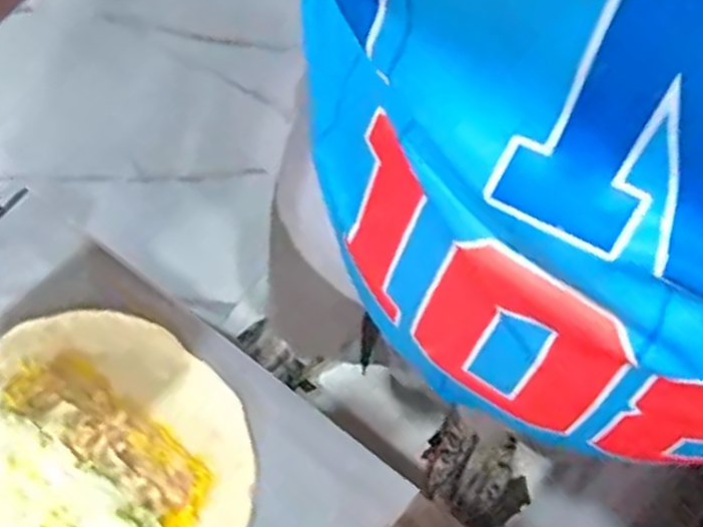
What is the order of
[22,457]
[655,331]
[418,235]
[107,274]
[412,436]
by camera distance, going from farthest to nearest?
1. [412,436]
2. [107,274]
3. [22,457]
4. [418,235]
5. [655,331]

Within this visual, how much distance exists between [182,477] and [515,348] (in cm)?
32.2

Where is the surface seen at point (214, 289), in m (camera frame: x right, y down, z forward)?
(-0.252, 0.048, 1.449)

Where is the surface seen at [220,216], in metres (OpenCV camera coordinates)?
(-0.248, -0.087, 1.499)

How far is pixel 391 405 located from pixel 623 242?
3.906 ft

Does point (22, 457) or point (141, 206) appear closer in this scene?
point (22, 457)

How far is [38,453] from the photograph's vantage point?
1.756ft

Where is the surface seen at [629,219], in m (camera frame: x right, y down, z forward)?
(0.085, -0.013, 0.243)

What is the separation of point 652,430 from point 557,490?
1.122m

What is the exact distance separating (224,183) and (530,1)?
134.5 cm

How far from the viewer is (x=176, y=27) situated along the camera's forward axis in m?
1.505

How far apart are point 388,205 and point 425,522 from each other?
1.021 feet

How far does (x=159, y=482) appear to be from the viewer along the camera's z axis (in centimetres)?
54.0

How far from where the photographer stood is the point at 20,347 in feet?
1.895

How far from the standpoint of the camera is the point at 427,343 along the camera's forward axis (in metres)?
0.363

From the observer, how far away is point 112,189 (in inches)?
57.64

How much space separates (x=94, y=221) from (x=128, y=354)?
0.921 metres

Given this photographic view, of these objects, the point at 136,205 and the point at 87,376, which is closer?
the point at 87,376

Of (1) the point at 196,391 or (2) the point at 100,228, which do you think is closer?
(1) the point at 196,391

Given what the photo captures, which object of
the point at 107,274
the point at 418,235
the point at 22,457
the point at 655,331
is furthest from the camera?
the point at 107,274

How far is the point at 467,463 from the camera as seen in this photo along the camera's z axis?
1.303 metres

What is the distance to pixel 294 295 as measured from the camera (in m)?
0.770

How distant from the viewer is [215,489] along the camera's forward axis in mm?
562
